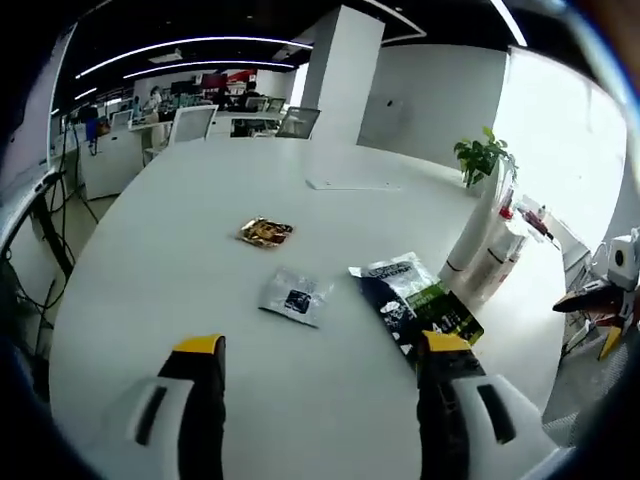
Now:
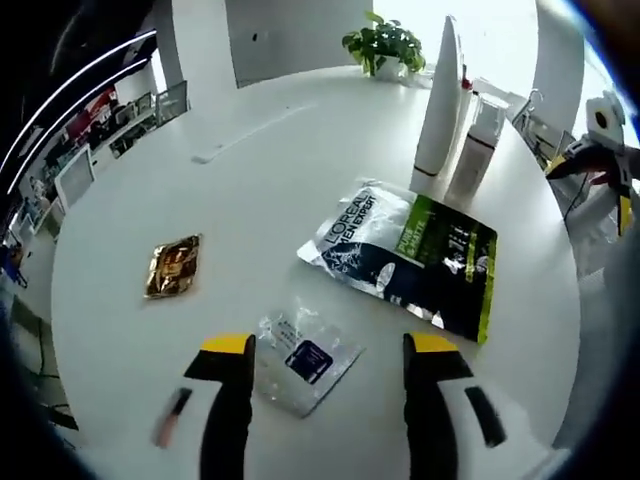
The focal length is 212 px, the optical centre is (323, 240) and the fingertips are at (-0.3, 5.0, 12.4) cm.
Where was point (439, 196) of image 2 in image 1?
[455, 288]
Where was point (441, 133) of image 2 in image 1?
[471, 242]
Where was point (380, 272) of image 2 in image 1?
[388, 303]
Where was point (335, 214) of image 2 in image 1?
[383, 263]
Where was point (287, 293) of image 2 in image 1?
[330, 283]
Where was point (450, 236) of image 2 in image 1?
[446, 314]
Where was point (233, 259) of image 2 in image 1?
[308, 251]
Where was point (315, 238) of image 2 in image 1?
[363, 268]
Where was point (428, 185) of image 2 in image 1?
[451, 277]
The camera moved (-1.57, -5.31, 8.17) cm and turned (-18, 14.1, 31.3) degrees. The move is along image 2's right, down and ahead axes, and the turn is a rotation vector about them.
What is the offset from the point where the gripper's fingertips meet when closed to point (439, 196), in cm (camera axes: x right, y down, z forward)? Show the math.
In image 1: (455, 288)
Lens distortion: too large to triangulate
Depth ≈ 19.0 cm
Right of the camera ≈ 11.8 cm
Down from the camera ≈ -4.5 cm
From the fingertips = (right, down, depth) - fingertips = (11.8, -4.5, 19.0) - (-0.3, 5.0, 12.4) = (12.1, -9.5, 6.6) cm
Between the fingers? no
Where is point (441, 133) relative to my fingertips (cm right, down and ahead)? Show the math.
In image 1: (471, 242)
Lens distortion: too large to triangulate
Depth ≈ 14.1 cm
Right of the camera ≈ 9.9 cm
Down from the camera ≈ -9.0 cm
From the fingertips = (right, down, depth) - fingertips = (9.9, -9.0, 14.1) - (-0.3, 5.0, 12.4) = (10.2, -14.0, 1.7) cm
Between the fingers? no
